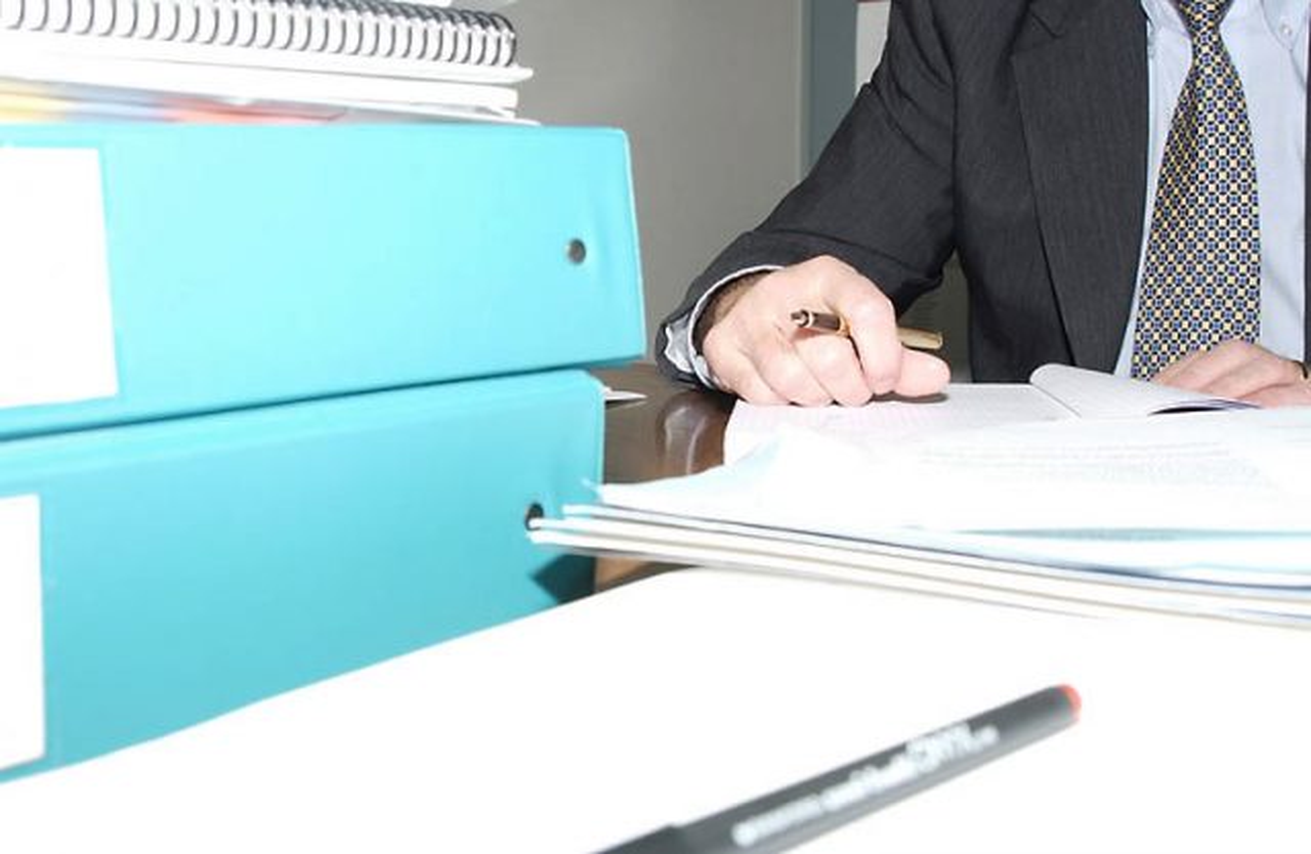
Query: Estimate the camera's range to the shirt cuff.
Result: Roughly 41.7 inches from the viewpoint.
Query: Where along the depth axis is the gold pen at [844, 330], counting from the camera?
Result: About 35.9 inches from the camera.
